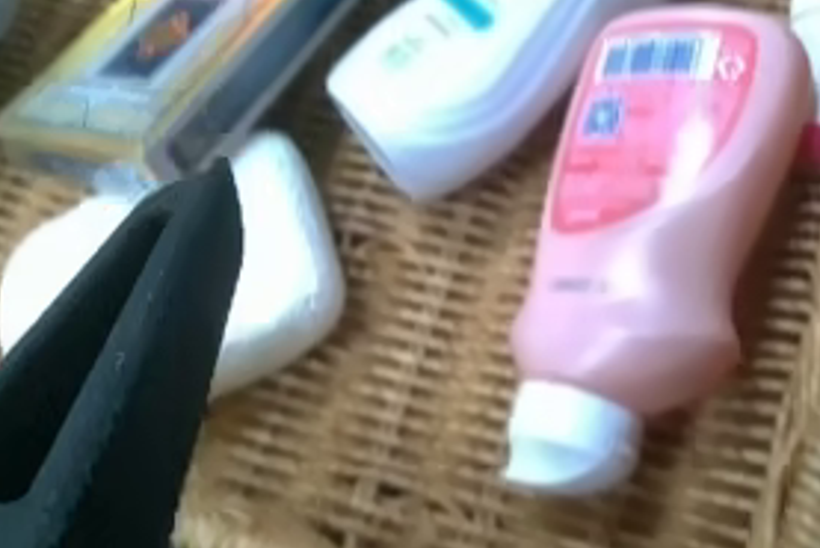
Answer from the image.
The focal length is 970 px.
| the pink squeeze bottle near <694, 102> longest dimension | 11.2 cm |
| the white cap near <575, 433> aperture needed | 2.6 cm |
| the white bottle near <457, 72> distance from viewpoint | 22.8 cm |
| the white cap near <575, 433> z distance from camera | 19.5 cm |
